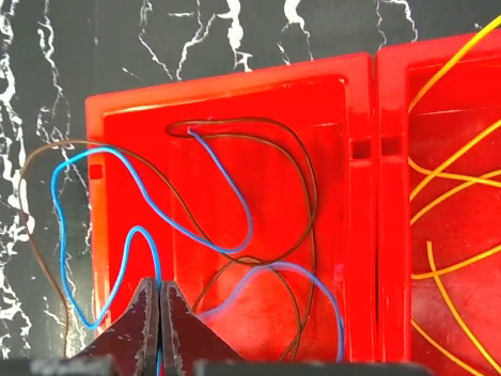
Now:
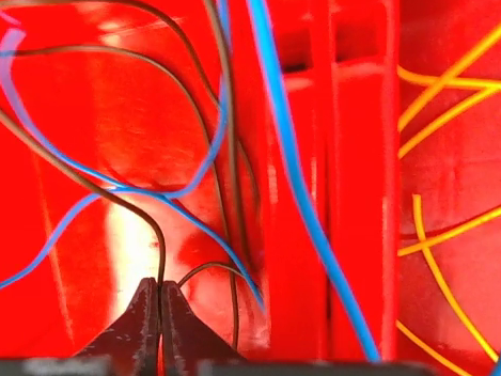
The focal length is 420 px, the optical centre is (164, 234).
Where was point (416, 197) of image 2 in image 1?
[428, 242]
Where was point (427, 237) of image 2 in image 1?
[437, 269]
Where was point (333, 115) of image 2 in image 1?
[379, 179]
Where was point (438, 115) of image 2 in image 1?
[440, 193]
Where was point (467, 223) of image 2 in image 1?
[464, 262]
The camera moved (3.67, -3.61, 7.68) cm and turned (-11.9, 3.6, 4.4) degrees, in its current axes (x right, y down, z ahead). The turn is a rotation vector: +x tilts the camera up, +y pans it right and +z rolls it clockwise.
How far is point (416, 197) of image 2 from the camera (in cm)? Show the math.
Match in image 1: (428, 242)
Lens distortion: small
With the camera's turn undone = (428, 242) rotated by (11.9, -3.6, -4.4) degrees = (394, 136)
Shift in y = 136 − 197 = -61 px
Pixels from centre = 136 − 234 = -98 px
Depth = (focal length × move down − pixels from centre × move ahead) / shift = (420 × (-3.61) − (-98) × 7.68) / (-61) = (-1516.2 − (-752.64)) / (-61) = -763.56 / (-61) = 12.5 cm
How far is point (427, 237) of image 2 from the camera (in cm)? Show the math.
Match in image 1: (437, 269)
Lens distortion: small
With the camera's turn undone = (437, 269) rotated by (11.9, -3.6, -4.4) degrees = (402, 162)
Shift in y = 162 − 237 = -75 px
Pixels from centre = 162 − 234 = -72 px
Depth = (focal length × move down − pixels from centre × move ahead) / shift = (420 × (-3.61) − (-72) × 7.68) / (-75) = (-1516.2 − (-552.96)) / (-75) = -963.24 / (-75) = 12.8 cm
